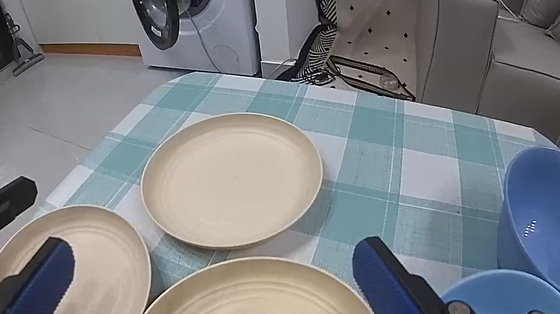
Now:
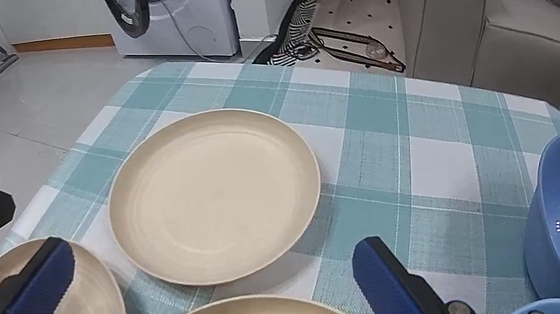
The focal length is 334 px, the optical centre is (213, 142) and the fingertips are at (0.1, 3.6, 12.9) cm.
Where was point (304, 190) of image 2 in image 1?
[307, 183]
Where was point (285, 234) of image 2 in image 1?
[288, 215]
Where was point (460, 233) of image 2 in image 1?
[441, 228]
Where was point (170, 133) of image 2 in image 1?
[199, 129]
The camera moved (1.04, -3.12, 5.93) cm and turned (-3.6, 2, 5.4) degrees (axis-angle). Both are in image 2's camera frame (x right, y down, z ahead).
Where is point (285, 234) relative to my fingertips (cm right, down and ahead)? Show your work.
Same point in image 1: (288, 215)
Lens distortion: small
Without the rotation = (288, 215) rotated by (3.6, -2, -5.4) degrees = (281, 186)
Parallax in y = 186 - 234 = -48 px
Pixels from centre = 186 - 142 = 44 px
Depth = (focal length * move down - pixels from centre * move ahead) / parallax = (334 * (-3.12) - 44 * 5.93) / (-48) = (-1042.08 - 260.92) / (-48) = -1303 / (-48) = 27.1 cm
Right of the camera ~ 6.1 cm
Down from the camera ~ 7.8 cm
From the fingertips = (right, down, depth) - fingertips = (6.1, 7.8, 27.1) - (0.1, 3.6, 12.9) = (6.0, 4.2, 14.2) cm
Would closing now pinch that exact spot? no
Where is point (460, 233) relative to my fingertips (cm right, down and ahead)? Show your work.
Same point in image 1: (441, 228)
Lens distortion: too large to triangulate
Depth ~ 22.4 cm
Right of the camera ~ 21.7 cm
Down from the camera ~ 7.9 cm
From the fingertips = (right, down, depth) - fingertips = (21.7, 7.9, 22.4) - (0.1, 3.6, 12.9) = (21.6, 4.3, 9.5) cm
Would closing now pinch that exact spot? no
